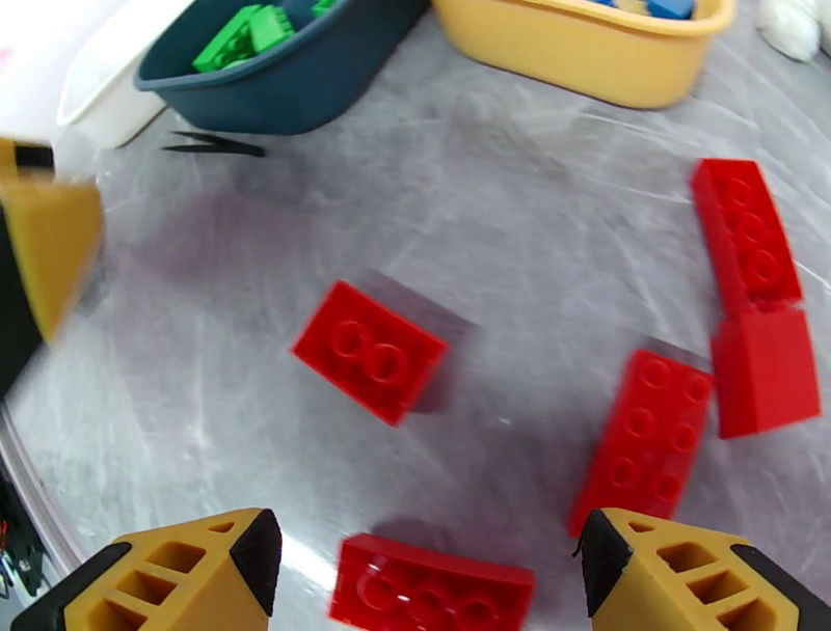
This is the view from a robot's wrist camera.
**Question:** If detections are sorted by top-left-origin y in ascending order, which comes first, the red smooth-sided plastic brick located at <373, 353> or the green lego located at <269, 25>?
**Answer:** the green lego

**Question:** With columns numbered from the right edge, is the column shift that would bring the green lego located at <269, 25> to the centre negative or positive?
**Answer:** negative

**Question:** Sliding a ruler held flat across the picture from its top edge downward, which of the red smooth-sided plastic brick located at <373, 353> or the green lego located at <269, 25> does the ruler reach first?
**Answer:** the green lego

